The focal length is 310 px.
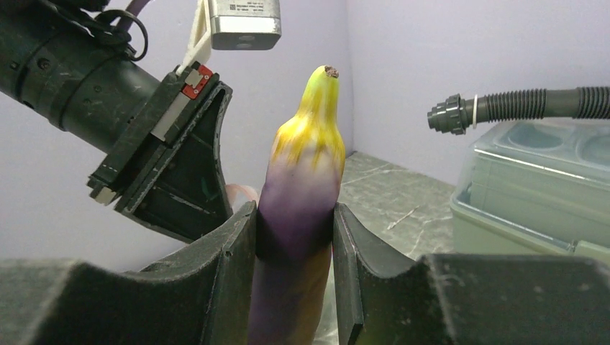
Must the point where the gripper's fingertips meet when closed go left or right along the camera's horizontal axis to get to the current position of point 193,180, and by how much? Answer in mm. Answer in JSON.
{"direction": "left", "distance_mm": 69}

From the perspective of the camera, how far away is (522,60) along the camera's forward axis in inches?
21.11

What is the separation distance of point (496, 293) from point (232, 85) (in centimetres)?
66.5

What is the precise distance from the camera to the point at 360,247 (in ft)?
0.290

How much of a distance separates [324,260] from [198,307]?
83mm

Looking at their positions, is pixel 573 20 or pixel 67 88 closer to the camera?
pixel 67 88

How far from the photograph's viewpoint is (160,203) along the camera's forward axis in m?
0.194

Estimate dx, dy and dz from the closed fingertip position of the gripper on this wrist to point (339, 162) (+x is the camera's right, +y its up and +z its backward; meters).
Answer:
(0.018, 0.022, 0.020)

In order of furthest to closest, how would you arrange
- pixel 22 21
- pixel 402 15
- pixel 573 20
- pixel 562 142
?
pixel 402 15 > pixel 573 20 > pixel 562 142 > pixel 22 21

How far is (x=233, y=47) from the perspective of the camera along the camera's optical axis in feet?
0.703

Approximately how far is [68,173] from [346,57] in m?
0.660

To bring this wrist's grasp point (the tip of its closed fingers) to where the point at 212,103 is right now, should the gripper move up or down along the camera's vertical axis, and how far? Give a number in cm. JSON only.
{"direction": "up", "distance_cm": 6.0}

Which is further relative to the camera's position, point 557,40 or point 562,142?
point 557,40

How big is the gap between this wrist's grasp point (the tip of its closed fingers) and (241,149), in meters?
0.582

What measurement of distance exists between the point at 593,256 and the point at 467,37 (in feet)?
1.391

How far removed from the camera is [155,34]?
52.4 centimetres

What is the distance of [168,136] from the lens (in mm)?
179

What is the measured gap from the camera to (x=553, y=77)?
513 millimetres

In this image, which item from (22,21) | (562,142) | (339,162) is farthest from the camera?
(562,142)

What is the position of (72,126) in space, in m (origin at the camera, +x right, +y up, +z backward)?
(-0.142, 0.026, -0.184)

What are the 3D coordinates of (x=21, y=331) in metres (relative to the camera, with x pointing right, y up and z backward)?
(-0.027, -0.015, -0.029)

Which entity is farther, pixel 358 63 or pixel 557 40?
pixel 358 63

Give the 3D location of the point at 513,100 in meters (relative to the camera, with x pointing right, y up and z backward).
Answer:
(0.309, 0.107, -0.471)

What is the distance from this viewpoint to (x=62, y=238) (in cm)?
53.6

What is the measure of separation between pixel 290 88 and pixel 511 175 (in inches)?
19.43

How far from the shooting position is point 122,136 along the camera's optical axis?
0.554 ft

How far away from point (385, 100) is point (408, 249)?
15.54 inches
